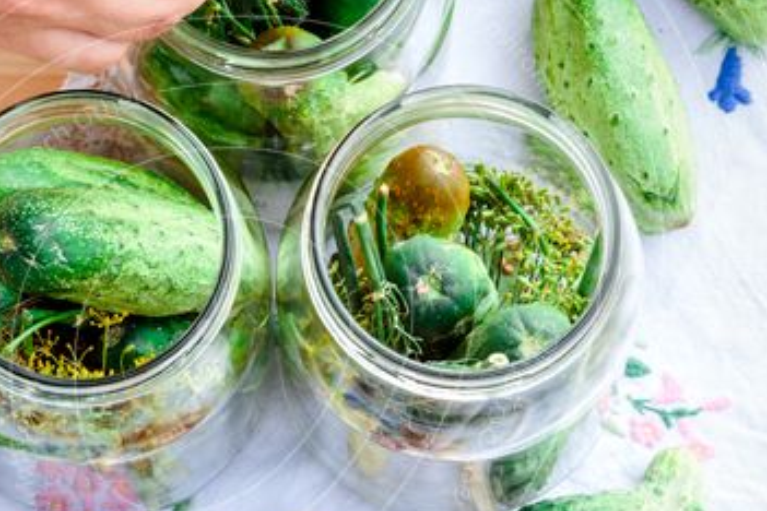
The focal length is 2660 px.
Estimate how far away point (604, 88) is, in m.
0.73
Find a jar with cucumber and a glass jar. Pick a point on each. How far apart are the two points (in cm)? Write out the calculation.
Jar with cucumber: at (92, 304), depth ≈ 68.8 cm
Glass jar: at (105, 413), depth ≈ 68.6 cm
Difference across the image ≈ 2.8 cm
Depth difference = 68.8 − 68.6 = 0.2 cm
Total distance = √(difference across the image² + depth difference²) = √(2.8² + 0.2²) = 2.8 cm
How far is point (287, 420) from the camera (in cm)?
75.0
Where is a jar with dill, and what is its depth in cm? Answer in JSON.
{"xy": [457, 302], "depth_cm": 67.6}
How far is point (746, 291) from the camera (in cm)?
75.3
